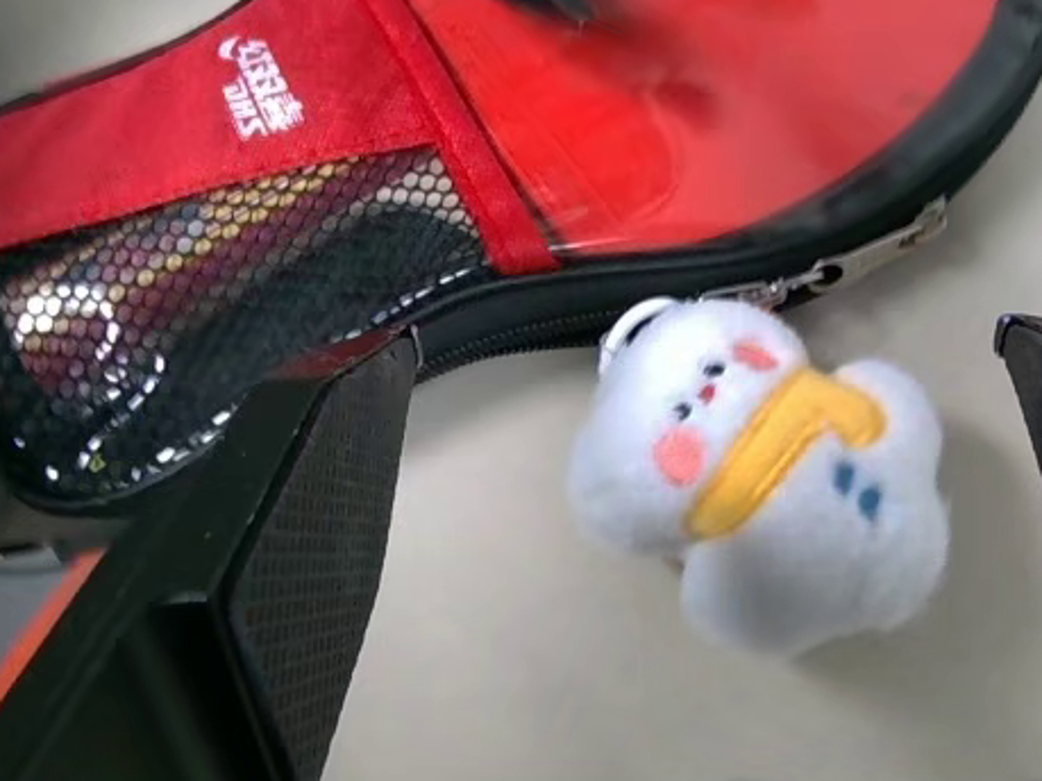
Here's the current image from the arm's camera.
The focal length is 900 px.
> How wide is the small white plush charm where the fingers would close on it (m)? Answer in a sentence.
It measures about 0.061 metres.
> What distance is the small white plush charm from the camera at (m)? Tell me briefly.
Estimated at 0.135 metres.
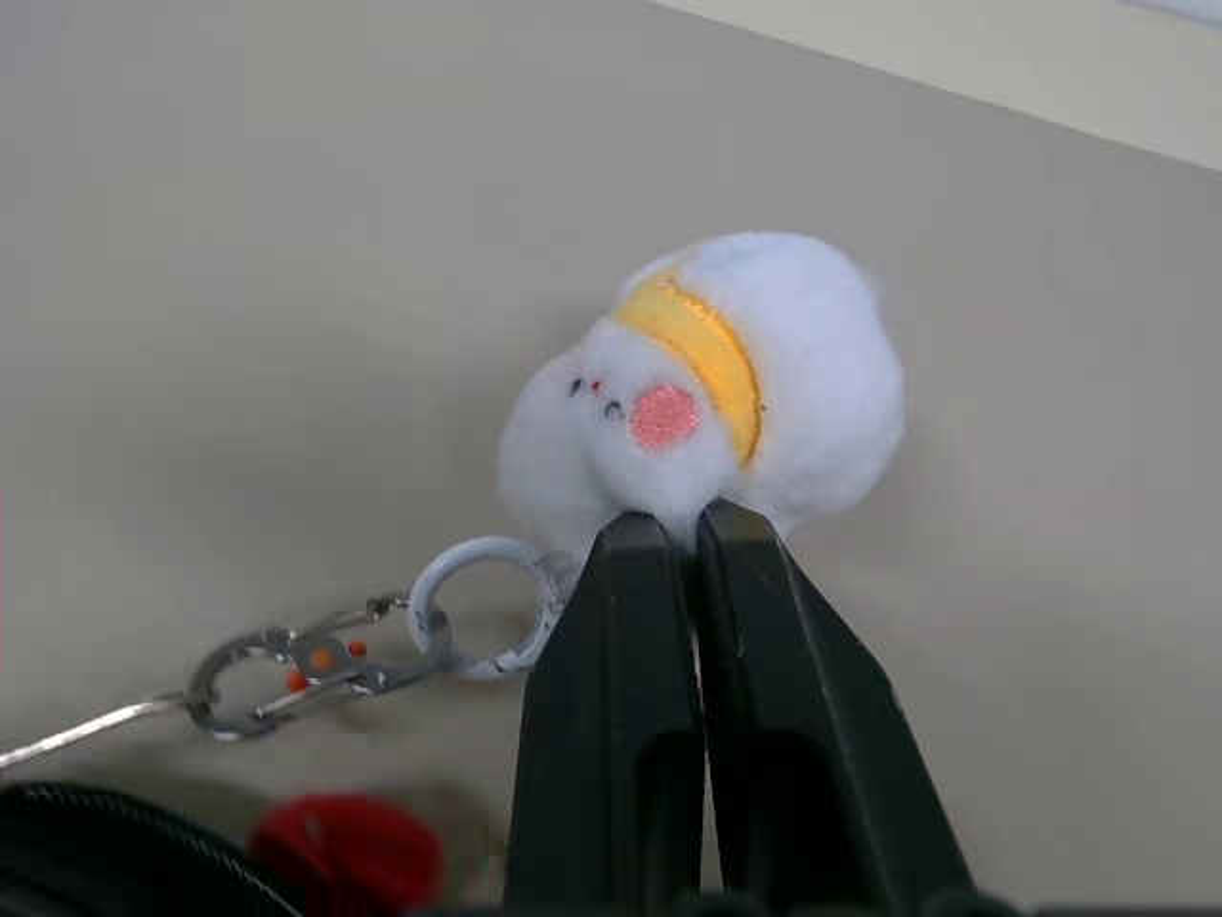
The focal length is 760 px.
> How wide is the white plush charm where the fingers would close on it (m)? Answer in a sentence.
It measures about 0.056 metres.
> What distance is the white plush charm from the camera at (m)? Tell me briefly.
Estimated at 0.098 metres.
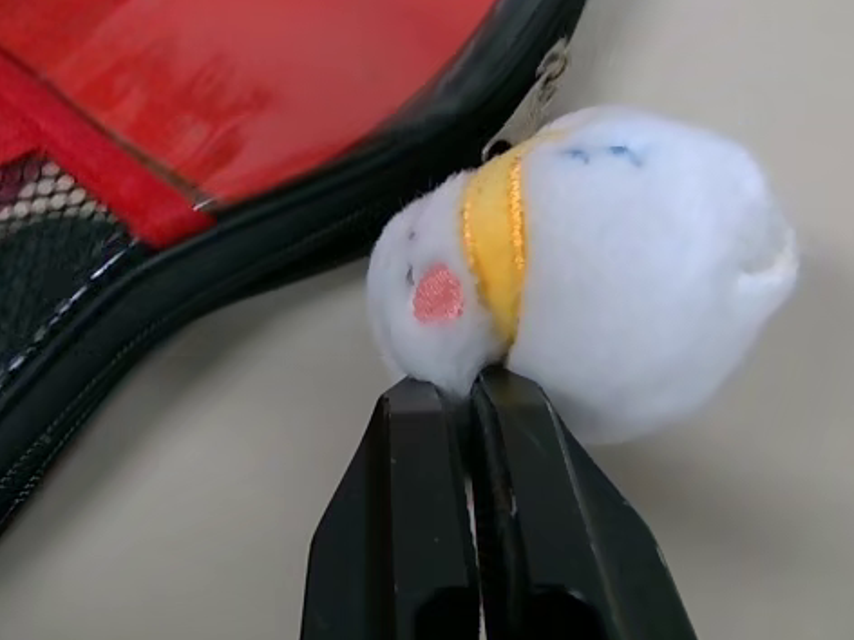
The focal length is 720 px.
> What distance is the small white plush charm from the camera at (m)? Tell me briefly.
Estimated at 0.085 metres.
